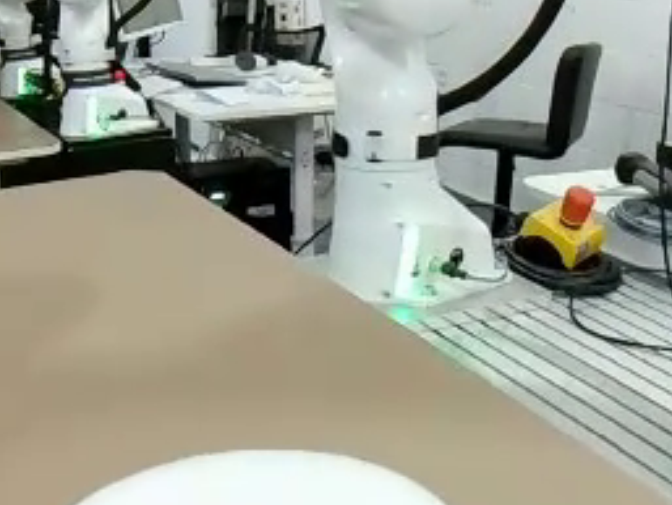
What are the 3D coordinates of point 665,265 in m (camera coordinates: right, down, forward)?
(0.415, 0.010, 1.146)

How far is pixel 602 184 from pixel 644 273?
26.8 centimetres

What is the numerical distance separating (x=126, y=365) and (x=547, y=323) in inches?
22.43

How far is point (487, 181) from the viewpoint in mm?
4185

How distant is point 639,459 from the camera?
74.1 centimetres

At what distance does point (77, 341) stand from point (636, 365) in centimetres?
56.2

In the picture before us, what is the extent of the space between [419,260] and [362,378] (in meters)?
0.465

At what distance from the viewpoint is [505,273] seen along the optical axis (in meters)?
1.055

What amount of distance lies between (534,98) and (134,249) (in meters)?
3.080

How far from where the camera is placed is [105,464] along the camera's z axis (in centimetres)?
45.7

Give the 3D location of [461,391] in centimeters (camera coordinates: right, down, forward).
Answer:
(7.3, 8.0, 54.3)

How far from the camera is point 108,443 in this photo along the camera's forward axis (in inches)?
18.78

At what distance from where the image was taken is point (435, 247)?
102.5 cm

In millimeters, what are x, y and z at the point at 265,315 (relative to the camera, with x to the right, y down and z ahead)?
(-49, 43, 651)

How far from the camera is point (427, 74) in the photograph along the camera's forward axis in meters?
1.005

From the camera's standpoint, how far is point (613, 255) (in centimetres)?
118.2

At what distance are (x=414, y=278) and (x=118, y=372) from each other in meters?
0.501

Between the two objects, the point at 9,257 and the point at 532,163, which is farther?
the point at 532,163

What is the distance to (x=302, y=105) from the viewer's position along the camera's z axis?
2146 mm
